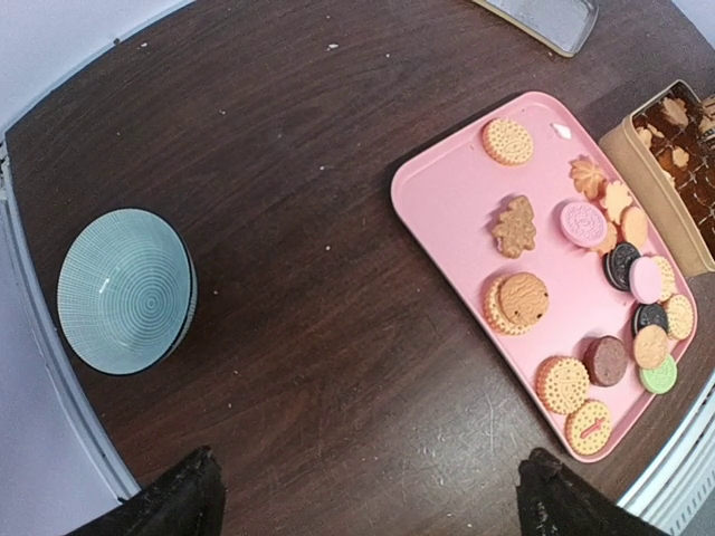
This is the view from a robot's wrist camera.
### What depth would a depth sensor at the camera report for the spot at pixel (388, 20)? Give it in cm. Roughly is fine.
34

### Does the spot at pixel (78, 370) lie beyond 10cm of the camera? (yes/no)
Yes.

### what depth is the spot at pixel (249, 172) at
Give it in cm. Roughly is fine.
29

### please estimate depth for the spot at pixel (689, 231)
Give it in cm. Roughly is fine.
27

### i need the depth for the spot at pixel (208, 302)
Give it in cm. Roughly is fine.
27

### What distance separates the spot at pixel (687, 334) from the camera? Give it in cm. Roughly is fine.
29

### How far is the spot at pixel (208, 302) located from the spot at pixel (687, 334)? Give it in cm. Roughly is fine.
45

